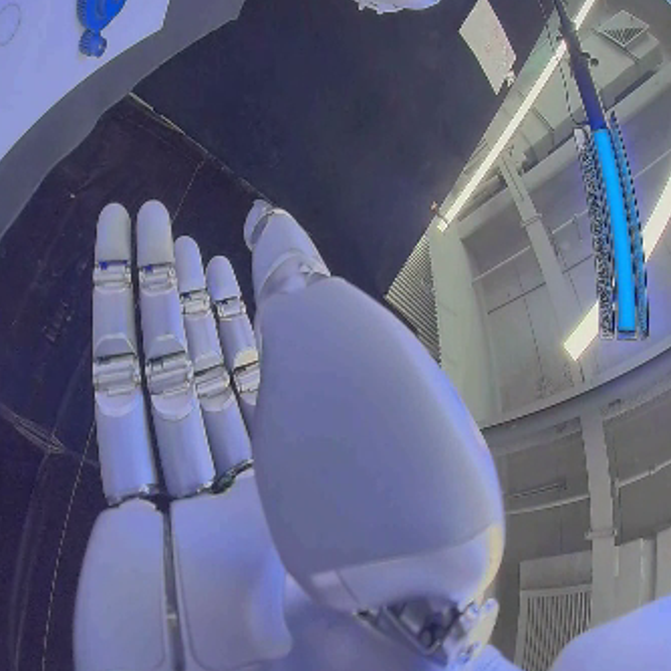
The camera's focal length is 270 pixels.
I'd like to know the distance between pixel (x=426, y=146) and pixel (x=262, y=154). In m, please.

They're about 0.64 m apart.

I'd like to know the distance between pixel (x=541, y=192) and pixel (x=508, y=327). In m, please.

They're about 1.18 m apart.

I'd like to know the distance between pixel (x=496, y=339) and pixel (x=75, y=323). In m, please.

They're about 2.99 m apart.

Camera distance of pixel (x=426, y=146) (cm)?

I'd estimate 95 cm.

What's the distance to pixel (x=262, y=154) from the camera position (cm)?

About 83 cm.

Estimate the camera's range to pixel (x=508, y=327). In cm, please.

Somewhere near 239 cm.

